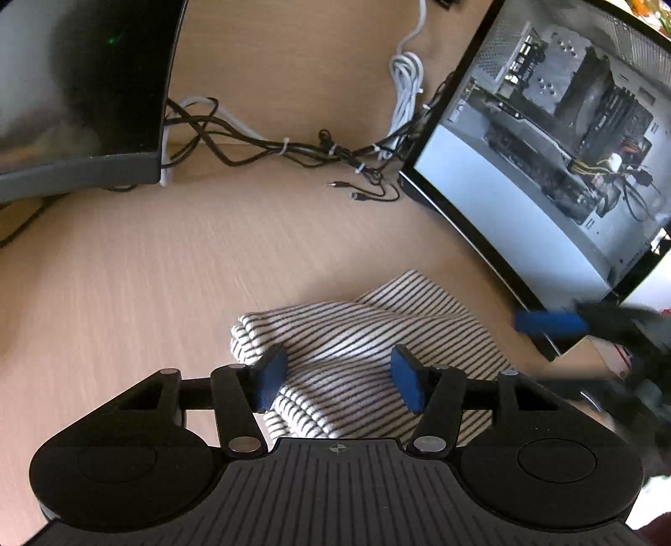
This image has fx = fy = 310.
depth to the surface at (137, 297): 7.1 in
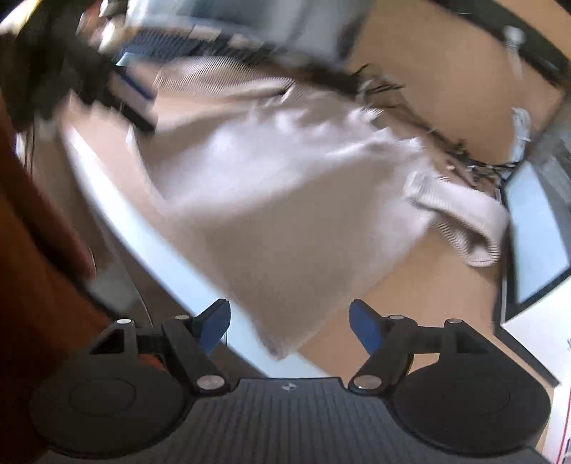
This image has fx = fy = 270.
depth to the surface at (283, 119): 14.4 in
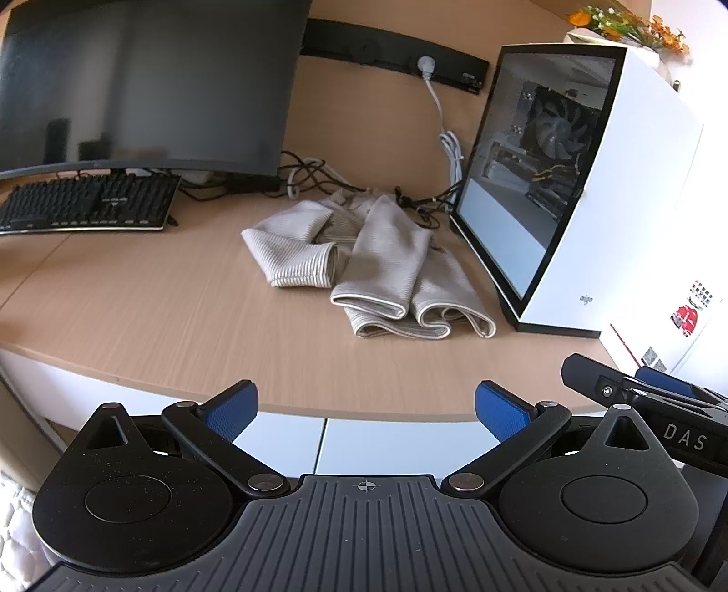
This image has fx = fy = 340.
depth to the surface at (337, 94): 23.4 in
